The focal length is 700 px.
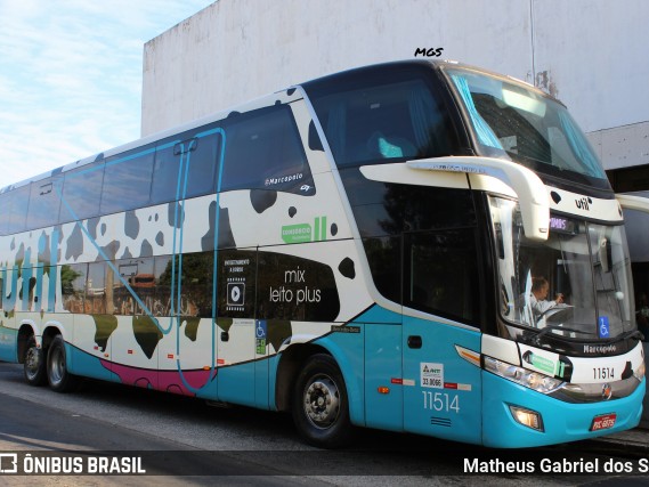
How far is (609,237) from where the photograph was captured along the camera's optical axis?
7572 mm

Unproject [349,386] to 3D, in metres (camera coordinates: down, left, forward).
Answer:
(1.56, -0.27, 7.64)

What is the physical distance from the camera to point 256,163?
926 centimetres

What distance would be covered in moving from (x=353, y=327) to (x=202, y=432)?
9.93 ft

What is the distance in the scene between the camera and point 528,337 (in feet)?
21.0

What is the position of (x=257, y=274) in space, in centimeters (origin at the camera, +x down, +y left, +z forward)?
(40, 88, 912)

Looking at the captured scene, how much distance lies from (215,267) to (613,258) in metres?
5.20

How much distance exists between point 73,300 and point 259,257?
5.68 m

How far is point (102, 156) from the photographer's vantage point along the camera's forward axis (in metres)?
13.0

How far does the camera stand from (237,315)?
9.35 meters

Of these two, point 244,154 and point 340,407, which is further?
point 244,154

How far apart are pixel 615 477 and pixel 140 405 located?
7898mm

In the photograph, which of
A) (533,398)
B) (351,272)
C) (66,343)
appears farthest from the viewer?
(66,343)

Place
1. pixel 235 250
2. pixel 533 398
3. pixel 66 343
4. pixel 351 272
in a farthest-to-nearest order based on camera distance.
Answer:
1. pixel 66 343
2. pixel 235 250
3. pixel 351 272
4. pixel 533 398

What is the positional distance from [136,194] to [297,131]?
4.14m

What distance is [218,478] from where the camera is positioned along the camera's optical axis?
6806mm

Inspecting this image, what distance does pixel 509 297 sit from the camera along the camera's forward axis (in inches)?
254

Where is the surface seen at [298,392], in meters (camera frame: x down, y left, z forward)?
(1.81, 0.32, 8.46)

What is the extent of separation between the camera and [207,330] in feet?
32.2

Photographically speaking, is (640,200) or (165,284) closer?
(640,200)

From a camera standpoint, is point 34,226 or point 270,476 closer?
point 270,476

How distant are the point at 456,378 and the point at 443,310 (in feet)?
2.18

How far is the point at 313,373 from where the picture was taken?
27.3ft
